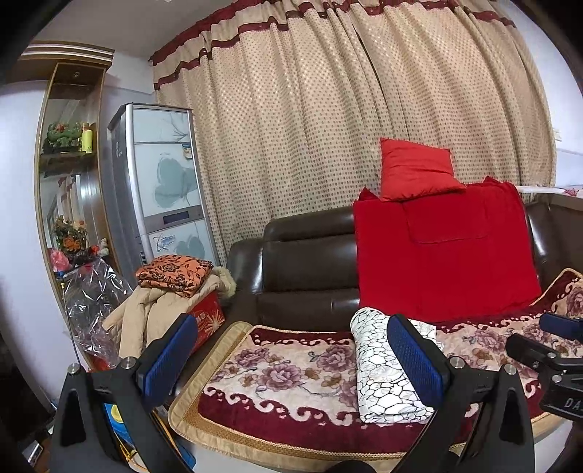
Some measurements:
camera to the surface at [177, 97] distance pls
[inches]
Answer:
46.7 inches
Which is nearer to us in this shot, the surface at [270, 319] or the surface at [142, 329]?
Answer:
the surface at [142, 329]
Tell me how far into the scene the surface at [251, 249] sits, measured from the camera. [inches]
Answer:
42.8 inches
What's the camera's distance to the surface at [326, 149] in inches?
Answer:
41.6 inches
How far away does the surface at [275, 211] sit from the point where this was shot in inches?
Answer:
47.6 inches
How far away does the surface at [368, 182] sit from the point where this was shot in inches?
Answer:
41.5 inches
